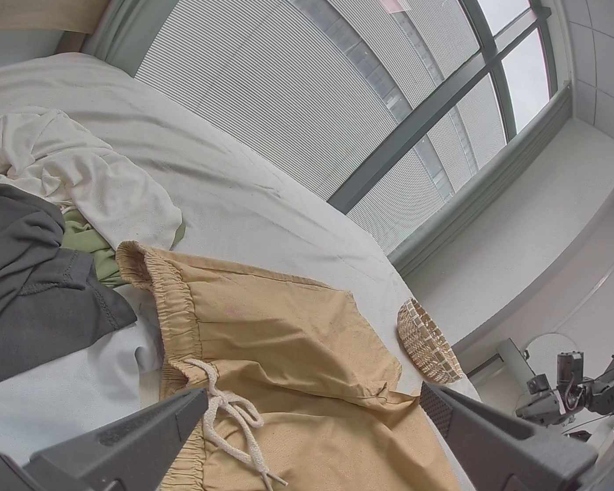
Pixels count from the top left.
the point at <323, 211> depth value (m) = 1.062
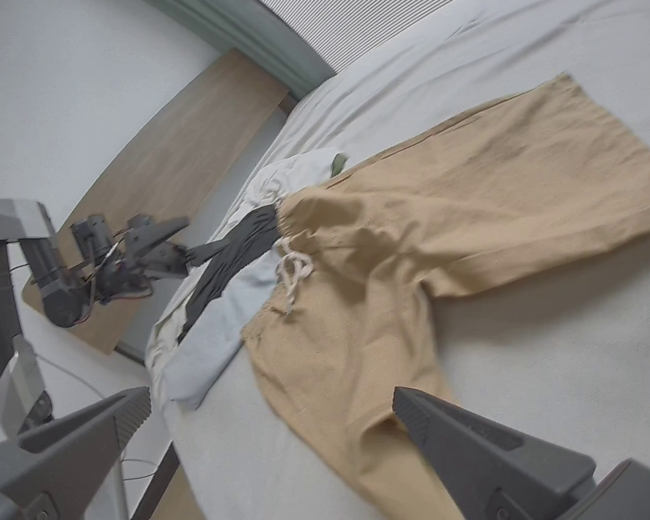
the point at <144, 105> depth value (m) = 0.830
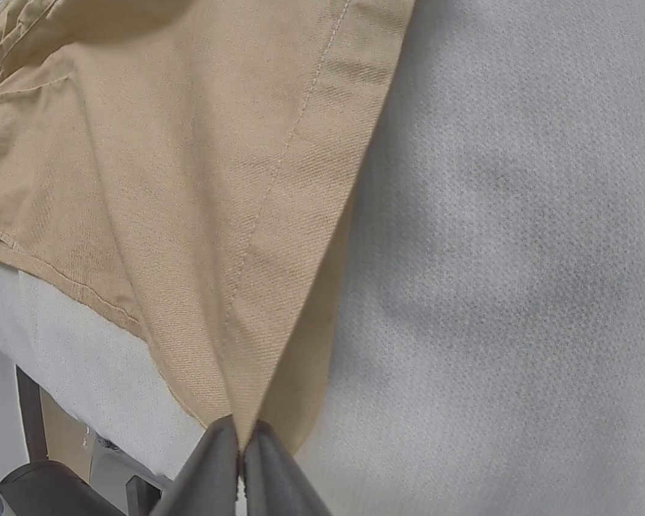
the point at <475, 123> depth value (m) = 0.101
